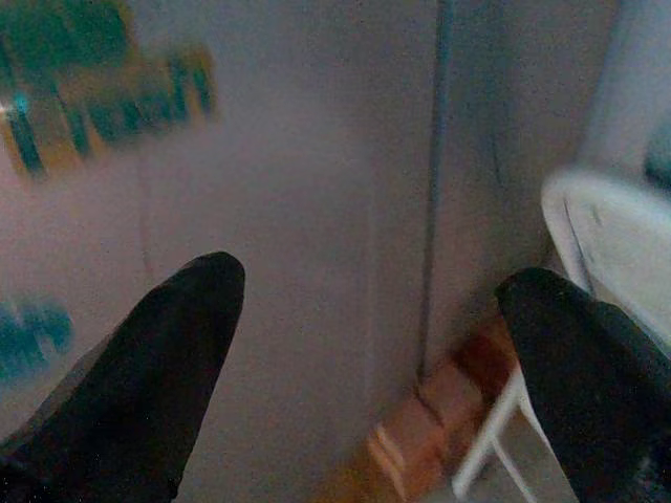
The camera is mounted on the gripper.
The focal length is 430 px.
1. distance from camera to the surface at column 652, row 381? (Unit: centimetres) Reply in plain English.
From the lens, the surface at column 652, row 381 is about 5.9 centimetres away.
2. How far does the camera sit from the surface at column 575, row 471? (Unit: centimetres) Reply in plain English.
The surface at column 575, row 471 sits 7.2 centimetres from the camera.
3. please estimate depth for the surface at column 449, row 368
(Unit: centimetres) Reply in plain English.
The camera is separated from the surface at column 449, row 368 by 81.2 centimetres.
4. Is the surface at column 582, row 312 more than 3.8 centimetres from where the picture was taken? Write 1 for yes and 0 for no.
1
